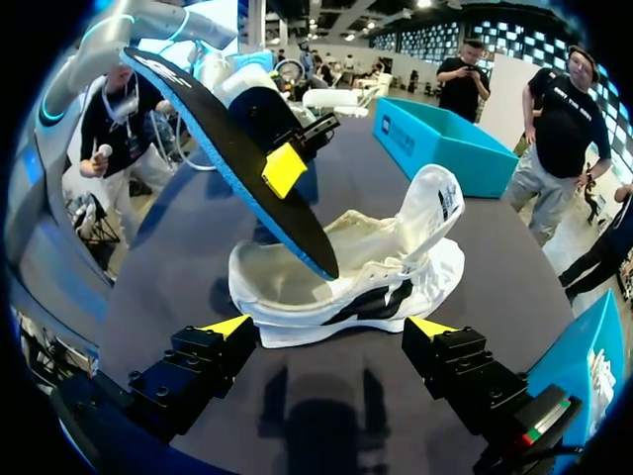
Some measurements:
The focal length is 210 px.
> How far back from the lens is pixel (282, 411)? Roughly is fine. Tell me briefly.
Roughly 164 mm.
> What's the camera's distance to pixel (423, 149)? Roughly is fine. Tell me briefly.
Somewhere near 369 mm.
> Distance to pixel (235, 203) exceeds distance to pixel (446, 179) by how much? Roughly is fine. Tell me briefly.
Just about 232 mm.
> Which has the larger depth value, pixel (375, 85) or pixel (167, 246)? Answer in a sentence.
Pixel (375, 85), it's more distant.
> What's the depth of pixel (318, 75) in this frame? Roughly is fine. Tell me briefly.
About 2827 mm.
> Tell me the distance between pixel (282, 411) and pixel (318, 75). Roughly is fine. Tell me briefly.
Approximately 4137 mm.
